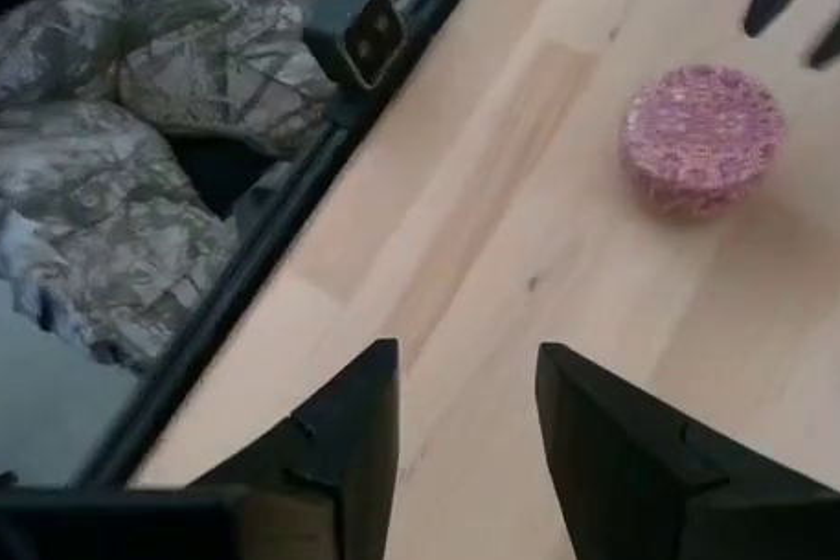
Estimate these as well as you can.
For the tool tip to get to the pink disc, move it 11.4 cm to the right, 2.4 cm up and 16.9 cm forward.
